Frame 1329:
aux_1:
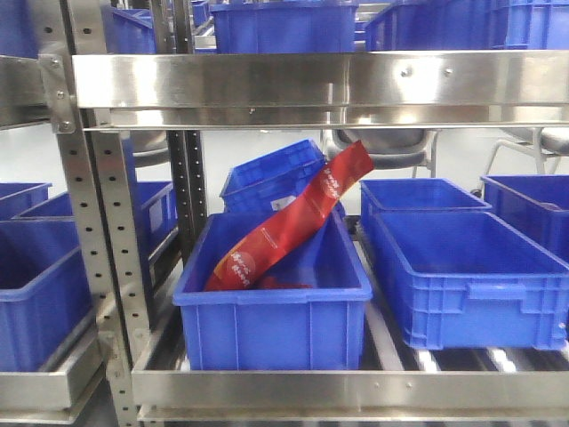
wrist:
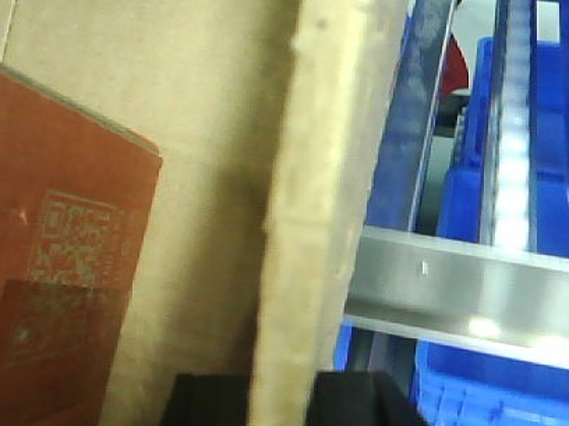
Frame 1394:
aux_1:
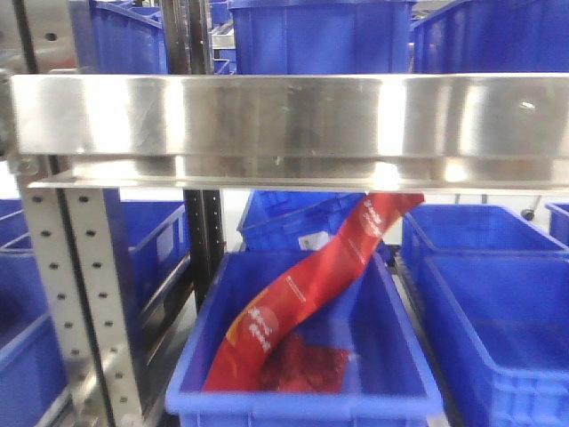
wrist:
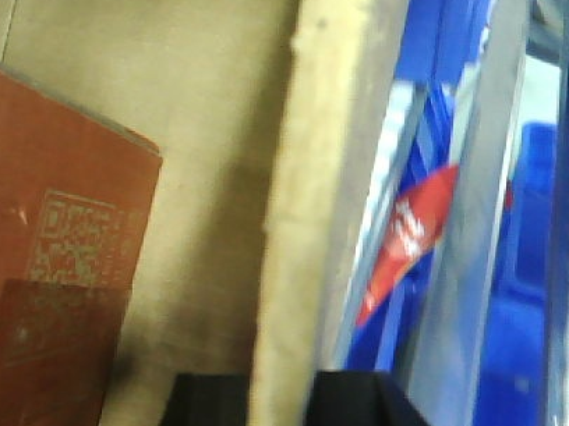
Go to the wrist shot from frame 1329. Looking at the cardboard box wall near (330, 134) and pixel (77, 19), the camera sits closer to the cardboard box wall near (330, 134).
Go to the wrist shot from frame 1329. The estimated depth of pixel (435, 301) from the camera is 471 millimetres.
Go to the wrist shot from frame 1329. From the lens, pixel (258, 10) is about 273 millimetres away.
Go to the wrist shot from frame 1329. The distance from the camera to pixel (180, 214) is 266 millimetres.
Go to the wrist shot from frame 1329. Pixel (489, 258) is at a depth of 455 millimetres.
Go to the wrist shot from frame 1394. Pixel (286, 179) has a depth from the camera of 82 millimetres.
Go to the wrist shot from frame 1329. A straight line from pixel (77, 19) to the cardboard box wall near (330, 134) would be 228 millimetres long.
